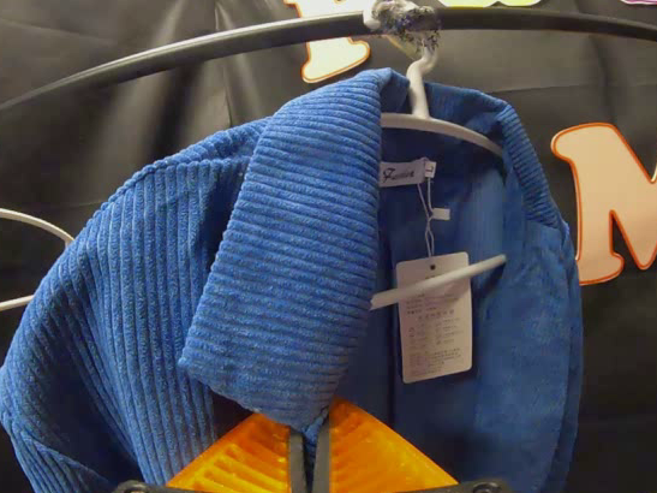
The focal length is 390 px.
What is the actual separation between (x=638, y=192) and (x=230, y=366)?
64.6cm

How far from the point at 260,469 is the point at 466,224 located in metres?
0.19

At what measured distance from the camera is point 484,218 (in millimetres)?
226

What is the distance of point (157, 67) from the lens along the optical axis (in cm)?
18.4

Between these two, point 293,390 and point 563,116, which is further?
point 563,116

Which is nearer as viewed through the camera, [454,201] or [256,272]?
[256,272]

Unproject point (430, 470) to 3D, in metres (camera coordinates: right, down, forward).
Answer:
(0.029, 0.071, 0.088)

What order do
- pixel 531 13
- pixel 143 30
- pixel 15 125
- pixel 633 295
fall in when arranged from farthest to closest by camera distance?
pixel 143 30
pixel 633 295
pixel 15 125
pixel 531 13

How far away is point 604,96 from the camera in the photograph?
0.46 metres

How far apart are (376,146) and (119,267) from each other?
90 mm

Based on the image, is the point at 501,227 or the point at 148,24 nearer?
the point at 501,227

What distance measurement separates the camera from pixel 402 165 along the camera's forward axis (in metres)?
0.19

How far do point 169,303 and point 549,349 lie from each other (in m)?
0.21

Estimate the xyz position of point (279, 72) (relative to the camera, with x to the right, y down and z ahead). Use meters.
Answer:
(-0.104, -0.426, 0.750)

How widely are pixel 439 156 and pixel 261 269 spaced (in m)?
0.14

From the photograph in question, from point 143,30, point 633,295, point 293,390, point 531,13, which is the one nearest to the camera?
point 293,390

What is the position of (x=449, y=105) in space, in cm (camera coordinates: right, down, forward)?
(7.0, -8.9, 19.6)

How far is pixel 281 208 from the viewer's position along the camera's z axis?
106 millimetres

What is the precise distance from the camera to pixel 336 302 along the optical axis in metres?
0.10

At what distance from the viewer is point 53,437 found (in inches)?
3.50

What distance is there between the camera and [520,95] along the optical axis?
52.9cm

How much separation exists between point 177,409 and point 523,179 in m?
0.22

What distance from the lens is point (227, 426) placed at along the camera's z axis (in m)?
0.10
